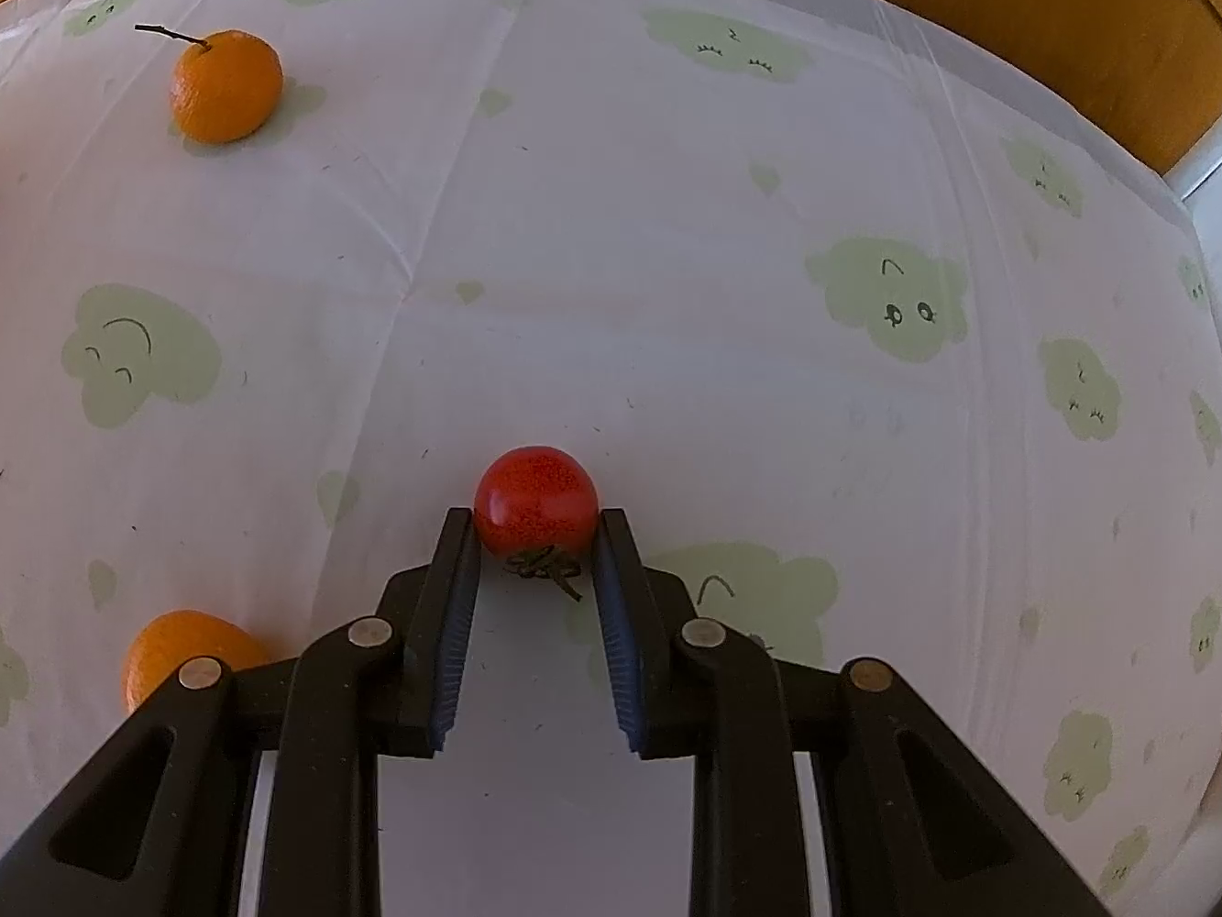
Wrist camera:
Ignore everything else; how wide is the small red tomato?
26 mm
How distant is the small red tomato seen at (538,497) from the stemmed mandarin seen at (226,86)?
159 mm
nearer the camera? the small red tomato or the stemmed mandarin
the small red tomato
